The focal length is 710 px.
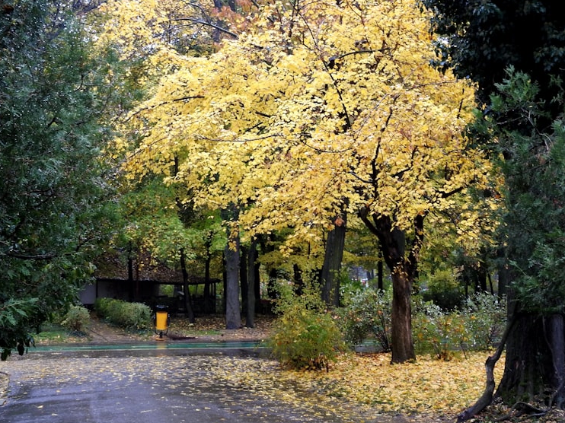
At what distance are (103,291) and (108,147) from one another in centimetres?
2856

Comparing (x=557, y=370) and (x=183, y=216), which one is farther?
(x=183, y=216)

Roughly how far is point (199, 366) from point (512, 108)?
11.8 metres

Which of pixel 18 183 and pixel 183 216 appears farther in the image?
pixel 183 216

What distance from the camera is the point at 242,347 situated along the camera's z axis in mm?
23953

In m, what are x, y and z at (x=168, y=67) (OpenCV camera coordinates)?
(-3.09, -3.91, 19.18)

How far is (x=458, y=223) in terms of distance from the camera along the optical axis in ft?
46.4

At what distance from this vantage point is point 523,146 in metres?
7.59

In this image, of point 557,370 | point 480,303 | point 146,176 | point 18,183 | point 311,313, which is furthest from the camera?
point 146,176

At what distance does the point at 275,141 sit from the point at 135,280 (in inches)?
964

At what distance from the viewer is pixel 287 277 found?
40683mm

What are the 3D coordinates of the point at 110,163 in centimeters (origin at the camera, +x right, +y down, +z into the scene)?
(-228, -63, 937)

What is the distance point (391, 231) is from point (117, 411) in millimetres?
7818

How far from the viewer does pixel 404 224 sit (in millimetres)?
13971

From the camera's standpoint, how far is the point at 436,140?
12.5 metres

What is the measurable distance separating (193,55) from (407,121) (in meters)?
15.3

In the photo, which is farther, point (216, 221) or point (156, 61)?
point (216, 221)

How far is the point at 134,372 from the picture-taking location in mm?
16275

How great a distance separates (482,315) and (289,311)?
6420 mm

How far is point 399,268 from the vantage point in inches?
638

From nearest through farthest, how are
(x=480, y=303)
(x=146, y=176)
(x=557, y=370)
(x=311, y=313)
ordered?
(x=557, y=370) < (x=311, y=313) < (x=480, y=303) < (x=146, y=176)

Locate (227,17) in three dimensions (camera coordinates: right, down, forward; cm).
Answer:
(-155, -545, 1991)

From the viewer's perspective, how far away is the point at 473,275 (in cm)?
3293
